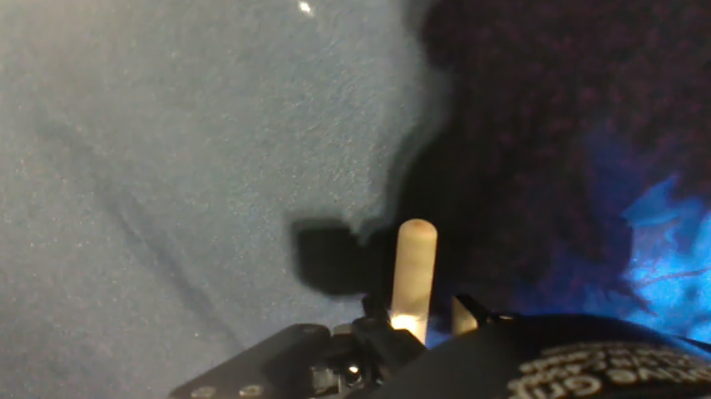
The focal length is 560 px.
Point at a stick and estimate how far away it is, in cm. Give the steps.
Location: (417, 246)
Opposite edges: (394, 278), (431, 282)
Apparent size = sqrt((431 - 394)^2 + (282 - 278)^2) = 37 px
Actual size ≈ 1.5 cm
Depth = focal length * actual size / apparent size = 560 * 1.5 / 37 = 22.7 cm
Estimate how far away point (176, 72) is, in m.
0.213
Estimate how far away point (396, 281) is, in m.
0.229
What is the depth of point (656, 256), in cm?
22.4
